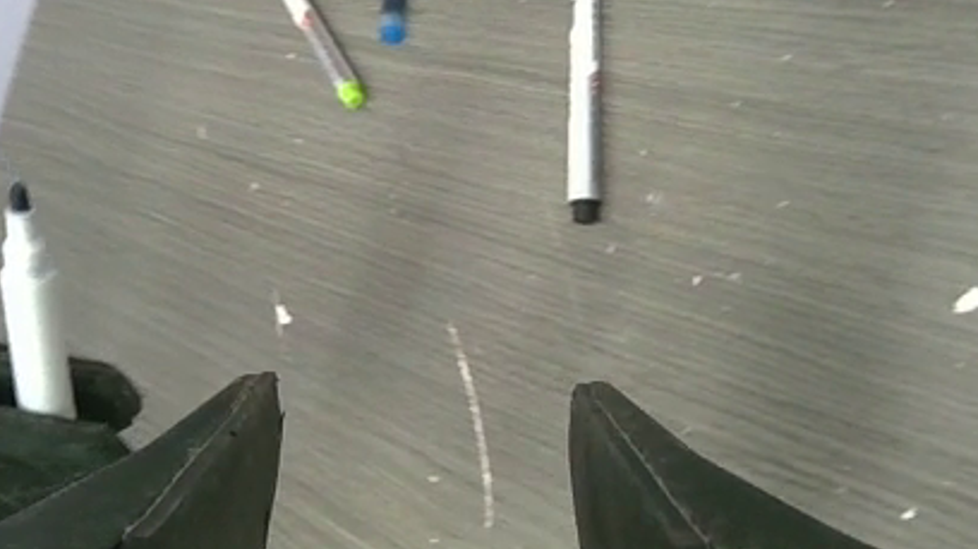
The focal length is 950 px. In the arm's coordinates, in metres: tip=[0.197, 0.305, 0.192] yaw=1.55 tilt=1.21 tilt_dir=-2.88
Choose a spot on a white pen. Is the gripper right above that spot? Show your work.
White pen: pixel (583, 133)
Spot straight below the gripper: (785, 455)
Gap right in the picture ≈ -0.057 m
Gap up in the picture ≈ 0.116 m
Picture right, in the arm's axes = (cos(yaw), sin(yaw)) = (cos(1.55), sin(1.55)) = (0.021, 1.000)
Picture up, in the arm's axes = (-sin(yaw), cos(yaw)) = (-1.000, 0.021)
Move = gap right × picture right + gap up × picture up = -0.057 × (0.021, 1.000) + 0.116 × (-1.000, 0.021) = (-0.117, -0.055) m
Target = tip + move = (0.197, 0.305) + (-0.117, -0.055) = (0.080, 0.250) m
Distance to move = √((-0.117)² + (-0.055)²) = 0.129 m
Lined up (within 0.02 m)? 0.129 ≥ 0.02, so no
